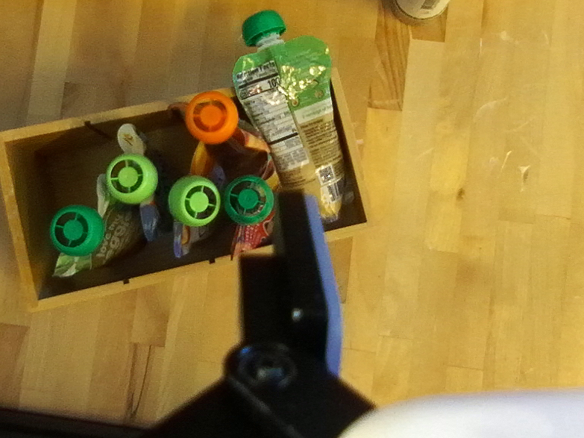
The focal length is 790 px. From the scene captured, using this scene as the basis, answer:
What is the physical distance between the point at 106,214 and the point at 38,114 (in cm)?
20.2

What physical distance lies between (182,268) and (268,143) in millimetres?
110

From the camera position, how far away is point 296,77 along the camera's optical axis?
0.573 m

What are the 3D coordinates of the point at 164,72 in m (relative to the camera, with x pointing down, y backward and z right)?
(-0.122, -0.648, -0.107)

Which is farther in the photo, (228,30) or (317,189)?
(228,30)

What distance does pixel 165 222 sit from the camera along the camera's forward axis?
54.6 centimetres

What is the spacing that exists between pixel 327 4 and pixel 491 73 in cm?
14.6

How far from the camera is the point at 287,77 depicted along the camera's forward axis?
57.0 centimetres

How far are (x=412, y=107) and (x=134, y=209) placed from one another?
26.3cm

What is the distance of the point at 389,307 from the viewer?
64.7 cm

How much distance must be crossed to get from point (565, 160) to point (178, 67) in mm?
322

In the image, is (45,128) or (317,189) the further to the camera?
(317,189)

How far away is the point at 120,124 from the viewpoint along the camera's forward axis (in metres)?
0.565

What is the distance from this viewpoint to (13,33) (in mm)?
644

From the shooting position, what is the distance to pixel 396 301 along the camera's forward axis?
0.647m

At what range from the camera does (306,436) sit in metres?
0.098

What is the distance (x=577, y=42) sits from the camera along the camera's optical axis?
660 millimetres

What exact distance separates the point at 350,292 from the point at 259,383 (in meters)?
0.544

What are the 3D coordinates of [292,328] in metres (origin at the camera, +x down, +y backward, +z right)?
(0.016, -0.115, 0.000)

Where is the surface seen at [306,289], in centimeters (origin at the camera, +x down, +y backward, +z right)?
(1.0, -11.8, 0.2)

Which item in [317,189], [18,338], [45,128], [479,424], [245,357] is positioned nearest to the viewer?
[479,424]

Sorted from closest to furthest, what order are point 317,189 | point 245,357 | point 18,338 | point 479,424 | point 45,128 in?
point 479,424, point 245,357, point 45,128, point 317,189, point 18,338

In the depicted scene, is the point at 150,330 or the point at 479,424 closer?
the point at 479,424
